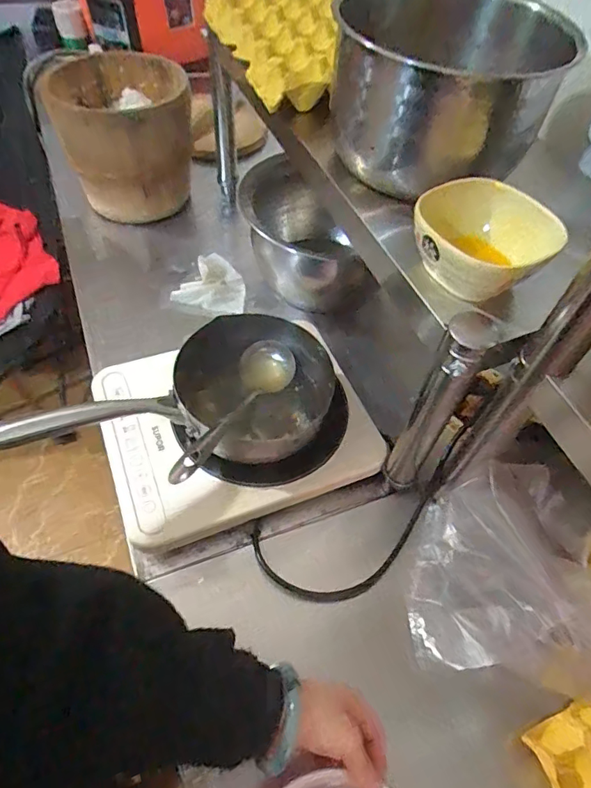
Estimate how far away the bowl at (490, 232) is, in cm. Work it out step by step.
Endpoints: (414, 238), (568, 238)
True span: about 13.0 cm
Apparent span = 568 - 414 = 154 px
Focal length: about 490 px
Distance from the camera = focal length * true span / apparent span = 490 * 13.0 / 154 = 41.4 cm
